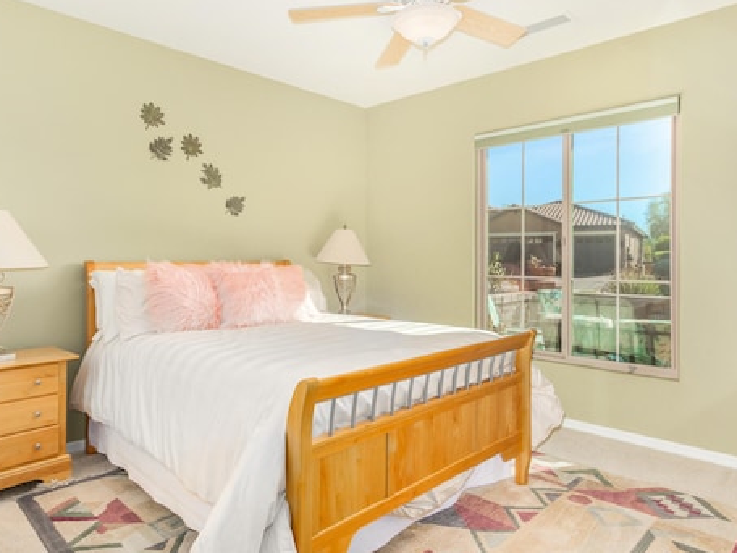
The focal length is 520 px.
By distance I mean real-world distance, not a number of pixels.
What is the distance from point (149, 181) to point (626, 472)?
3.38 meters

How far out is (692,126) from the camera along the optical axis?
10.1ft

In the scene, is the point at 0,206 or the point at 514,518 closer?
the point at 514,518

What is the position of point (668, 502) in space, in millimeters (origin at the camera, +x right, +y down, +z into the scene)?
(1438, 1079, 2521)

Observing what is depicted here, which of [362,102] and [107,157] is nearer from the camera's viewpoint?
[107,157]

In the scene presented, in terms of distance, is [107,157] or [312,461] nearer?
[312,461]

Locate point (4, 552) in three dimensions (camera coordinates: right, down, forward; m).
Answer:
(-1.44, 1.08, 2.05)

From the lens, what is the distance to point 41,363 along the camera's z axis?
253 centimetres

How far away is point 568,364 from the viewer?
367cm

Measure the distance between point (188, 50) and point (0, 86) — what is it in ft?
3.90

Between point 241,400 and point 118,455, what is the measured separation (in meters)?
1.26

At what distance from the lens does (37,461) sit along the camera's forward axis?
2.55 metres

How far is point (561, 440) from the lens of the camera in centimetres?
339

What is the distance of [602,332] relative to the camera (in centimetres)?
357

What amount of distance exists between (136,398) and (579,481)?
2276 mm

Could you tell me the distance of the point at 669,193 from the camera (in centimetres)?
323

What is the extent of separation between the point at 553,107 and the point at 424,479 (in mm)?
2757

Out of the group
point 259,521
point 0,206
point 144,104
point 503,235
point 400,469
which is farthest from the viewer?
point 503,235

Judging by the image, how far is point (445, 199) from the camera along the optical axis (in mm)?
4324

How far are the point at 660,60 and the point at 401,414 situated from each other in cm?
277

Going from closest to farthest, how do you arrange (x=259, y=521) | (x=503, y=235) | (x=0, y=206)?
(x=259, y=521)
(x=0, y=206)
(x=503, y=235)

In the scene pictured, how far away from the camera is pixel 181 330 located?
2827 millimetres

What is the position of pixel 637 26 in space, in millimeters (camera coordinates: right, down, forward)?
(1657, -1539, 3163)
